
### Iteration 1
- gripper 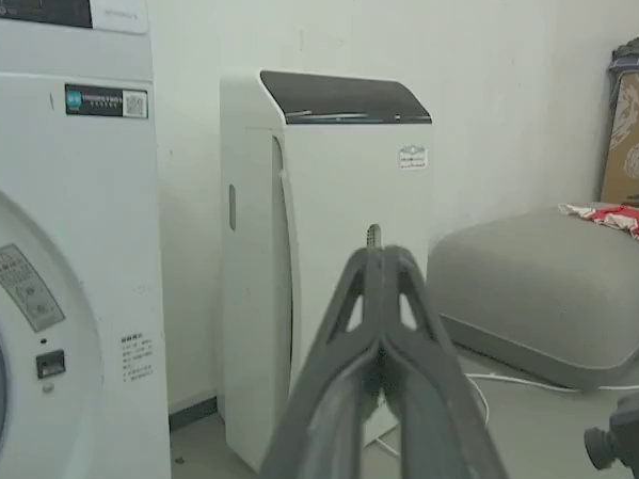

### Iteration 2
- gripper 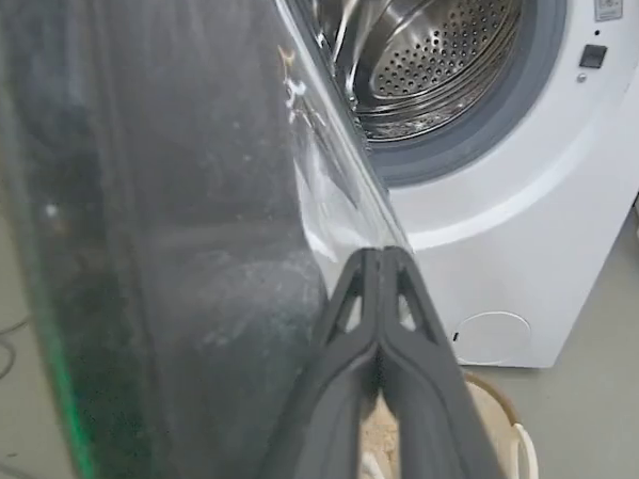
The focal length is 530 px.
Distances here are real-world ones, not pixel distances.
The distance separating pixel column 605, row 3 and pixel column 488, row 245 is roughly 283 mm.
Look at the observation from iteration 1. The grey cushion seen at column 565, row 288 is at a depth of 1311 mm.
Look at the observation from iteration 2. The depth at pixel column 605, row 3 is 441 mm.
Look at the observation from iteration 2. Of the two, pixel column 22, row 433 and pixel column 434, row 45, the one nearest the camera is pixel column 22, row 433.
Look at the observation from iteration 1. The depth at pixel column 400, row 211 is 965 mm.
